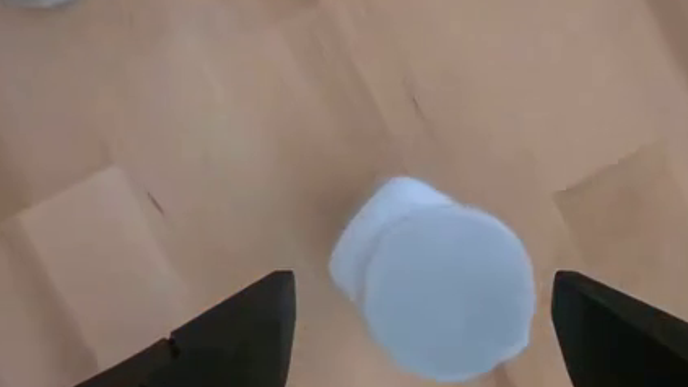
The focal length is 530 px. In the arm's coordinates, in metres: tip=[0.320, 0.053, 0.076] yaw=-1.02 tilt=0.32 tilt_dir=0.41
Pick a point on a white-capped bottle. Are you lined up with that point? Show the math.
White-capped bottle: at (431, 291)
Spot straight below the gripper: (431, 288)
Offset right in the picture ≈ 0.000 m
Offset up in the picture ≈ 0.000 m
Picture right, in the arm's axes = (cos(yaw), sin(yaw)) = (cos(-1.02), sin(-1.02)) = (0.523, -0.852)
Picture up, in the arm's axes = (-sin(yaw), cos(yaw)) = (0.852, 0.523)
Move = offset right * picture right + offset up * picture up = 0.000 * (0.523, -0.852) + 0.000 * (0.852, 0.523) = (0.000, 0.000) m
Goal = tip + move = (0.320, 0.053) + (0.000, 0.000) = (0.320, 0.053) m
Distance to move = sqrt(0.000^2 + 0.000^2) = 0.000 m
Lined up (within 0.02 m)? 0.000 < 0.02, so yes
